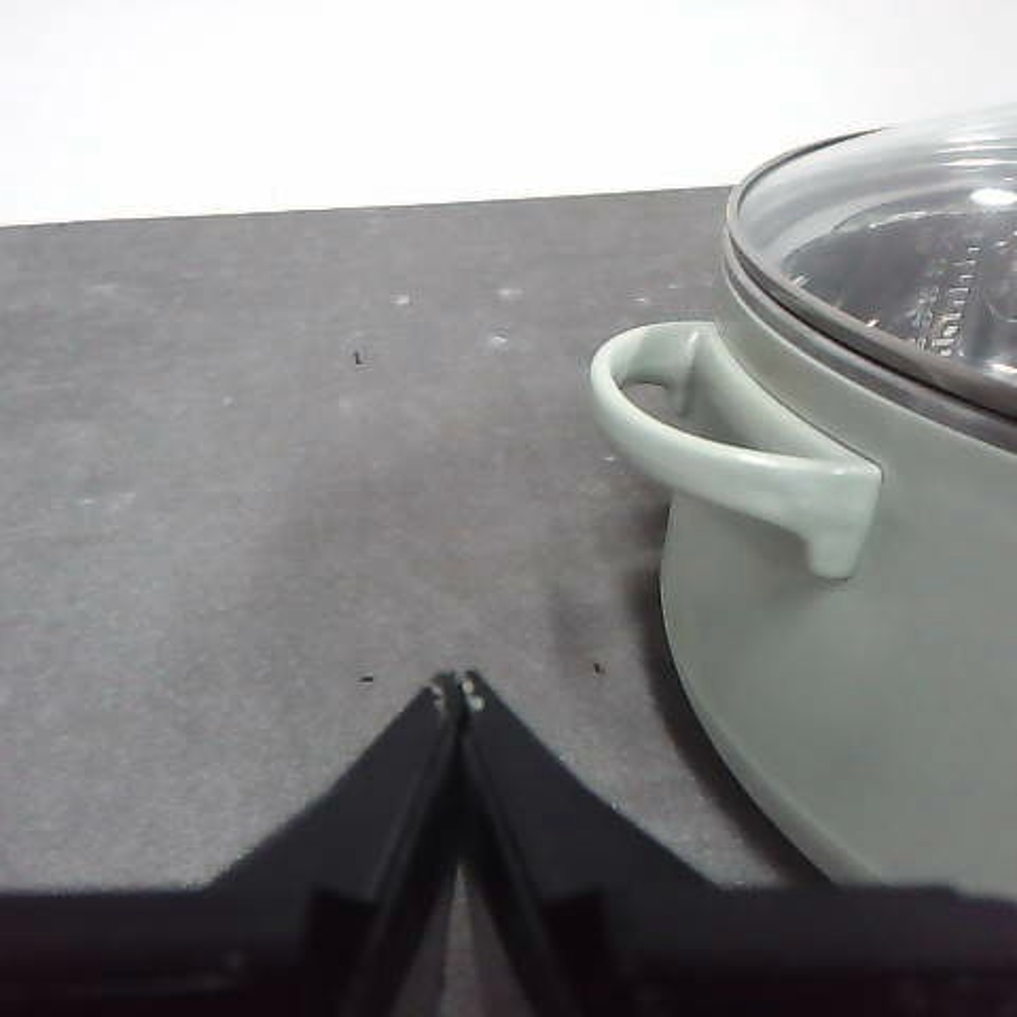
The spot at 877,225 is 121mm above the table.
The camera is 213mm above the table.
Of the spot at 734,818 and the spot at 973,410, the spot at 734,818 is lower.
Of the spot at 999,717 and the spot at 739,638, the spot at 999,717 is higher.
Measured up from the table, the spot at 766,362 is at 125mm.
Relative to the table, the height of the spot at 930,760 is 64mm.
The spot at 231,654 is 0mm above the table.
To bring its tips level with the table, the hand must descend 117mm.
